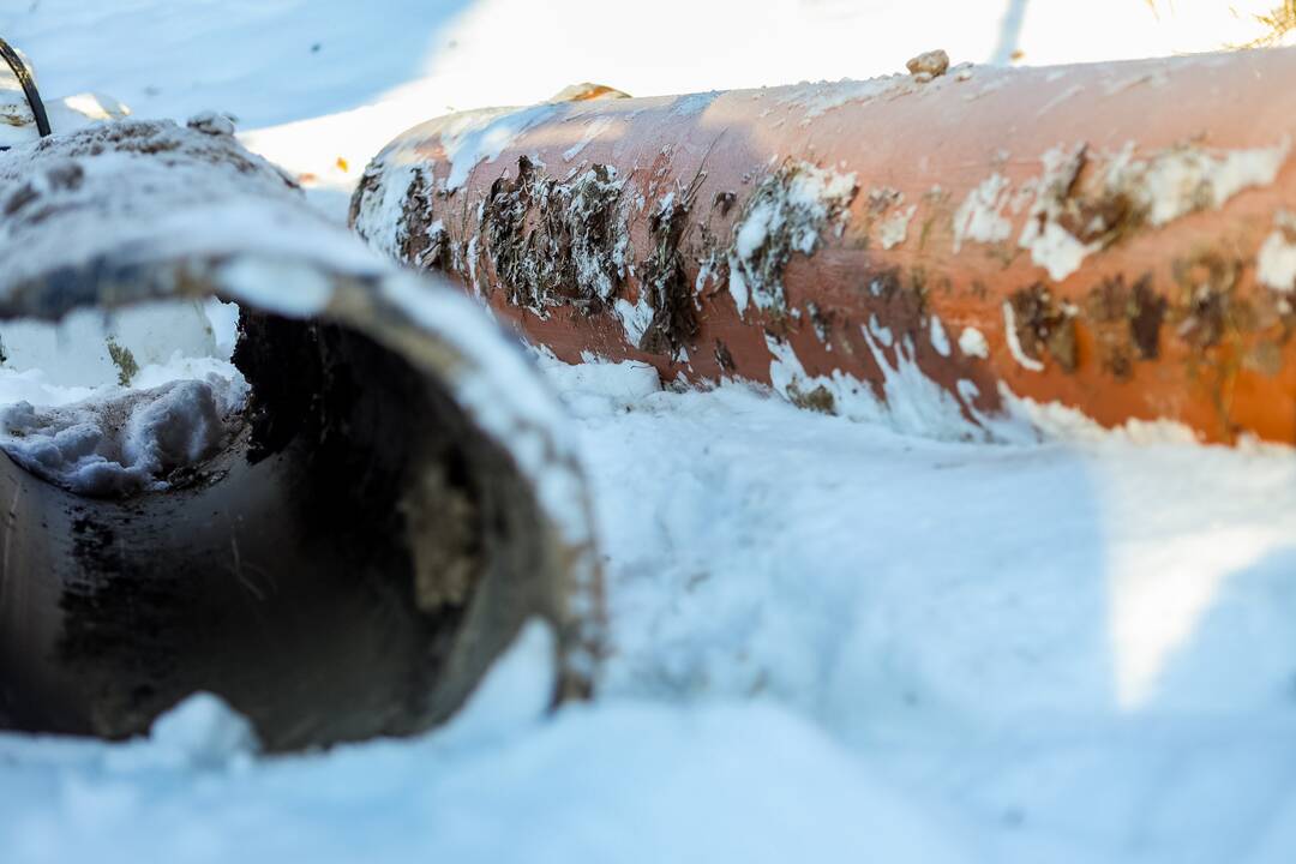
How far is it from the snow mound at 205,732 over to the mud clump at 669,276?
=> About 0.68 meters
checking depth order, the snow mound at 205,732 or the mud clump at 669,276 nearer the camera?
=> The snow mound
